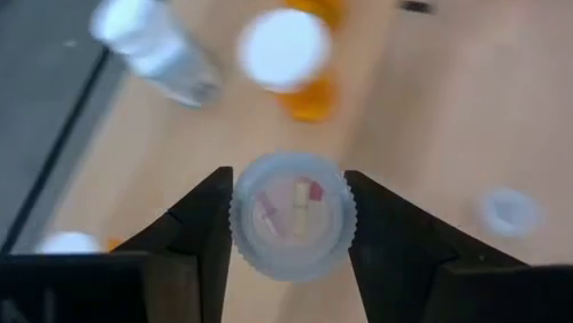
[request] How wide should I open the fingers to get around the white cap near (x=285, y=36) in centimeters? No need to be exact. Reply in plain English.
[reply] The estimated width of the white cap near (x=285, y=36) is 5 centimetres.
